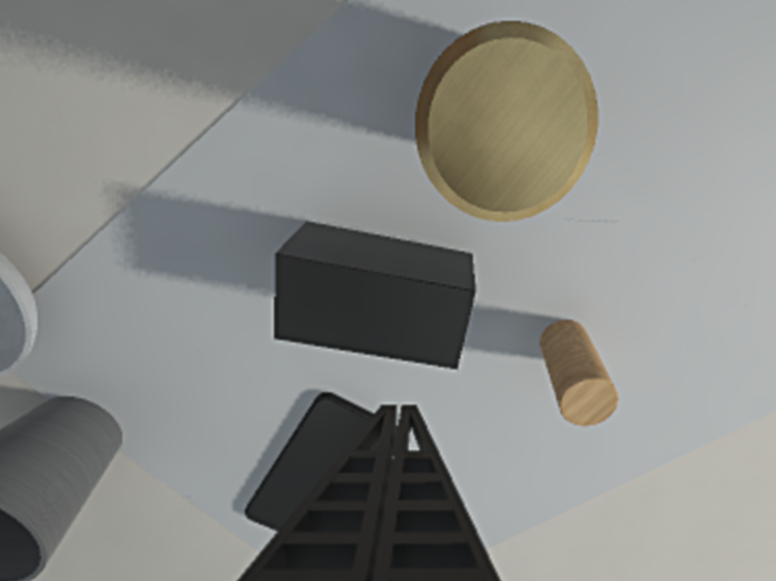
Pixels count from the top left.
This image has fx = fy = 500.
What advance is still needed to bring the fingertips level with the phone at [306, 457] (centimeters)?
Along the gripper's pointing direction, the phone at [306, 457] lies ahead of the fingertips by 18.5 cm.
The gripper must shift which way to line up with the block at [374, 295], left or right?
To reach the block at [374, 295], the hand has to go left.
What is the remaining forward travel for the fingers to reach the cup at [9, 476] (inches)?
Along where the gripper points, the separation between its tips and the cup at [9, 476] is 4.5 in.
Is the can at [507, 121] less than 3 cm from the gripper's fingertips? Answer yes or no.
no
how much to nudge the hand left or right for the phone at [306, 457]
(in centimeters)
The left/right displacement of the phone at [306, 457] relative to the tool tip is 9.5 cm left.
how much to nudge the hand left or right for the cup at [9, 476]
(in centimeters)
The side offset from the fingertips to the cup at [9, 476] works out to 23.1 cm left.
